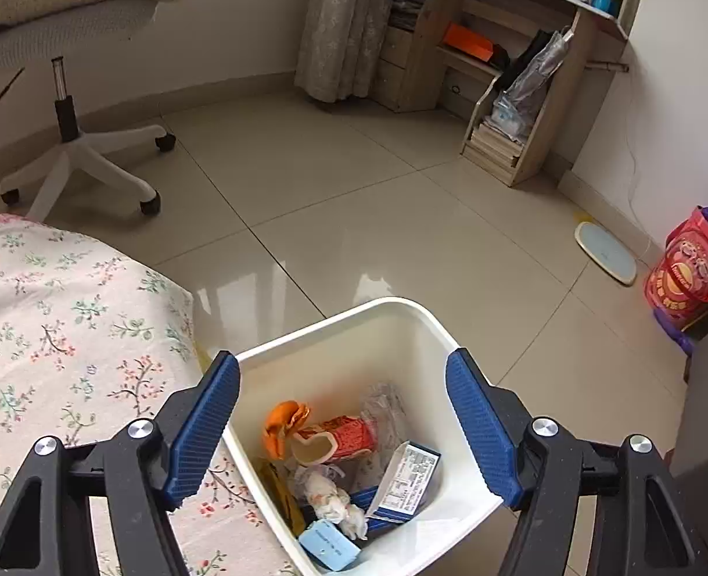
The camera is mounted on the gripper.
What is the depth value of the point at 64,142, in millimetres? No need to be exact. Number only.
614
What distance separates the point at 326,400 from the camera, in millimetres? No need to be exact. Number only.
378
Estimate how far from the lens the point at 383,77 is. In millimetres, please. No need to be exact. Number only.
1323
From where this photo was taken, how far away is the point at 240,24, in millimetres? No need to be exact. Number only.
1028
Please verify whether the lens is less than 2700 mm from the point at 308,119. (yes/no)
Yes
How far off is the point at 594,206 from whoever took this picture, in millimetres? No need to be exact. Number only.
1149
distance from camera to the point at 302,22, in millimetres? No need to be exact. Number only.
1169
